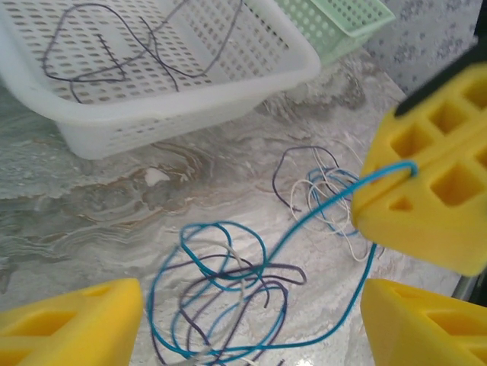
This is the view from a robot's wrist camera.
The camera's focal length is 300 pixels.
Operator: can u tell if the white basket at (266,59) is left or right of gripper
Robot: Right
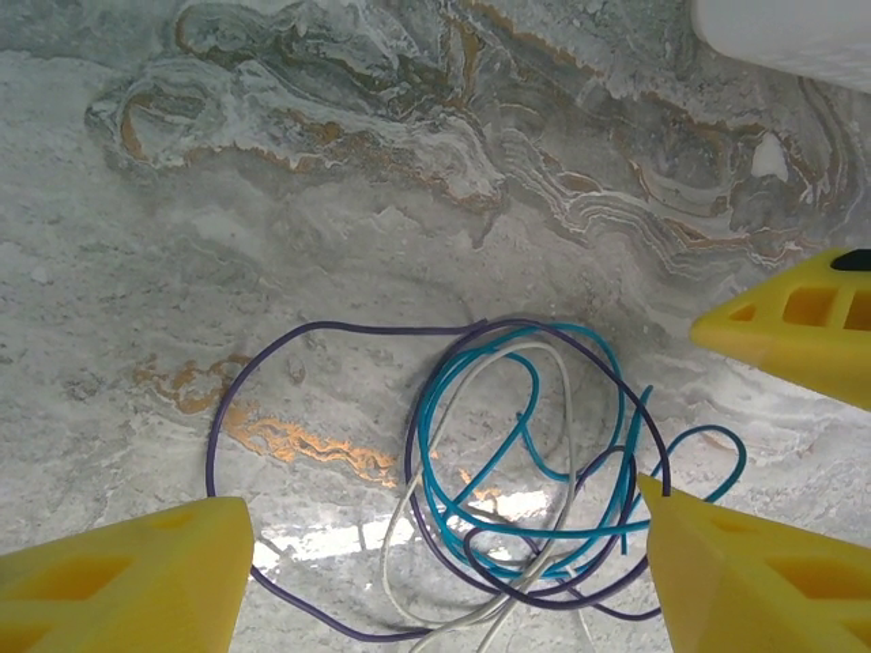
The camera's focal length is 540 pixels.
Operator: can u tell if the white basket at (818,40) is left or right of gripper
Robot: Right
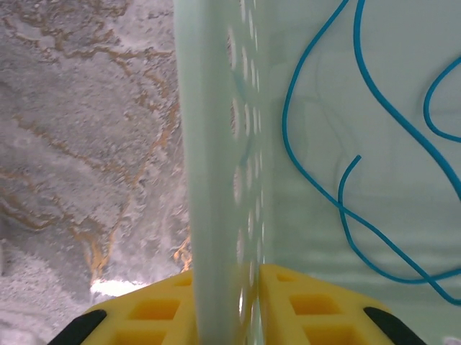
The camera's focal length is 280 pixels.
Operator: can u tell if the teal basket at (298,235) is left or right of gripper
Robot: Right
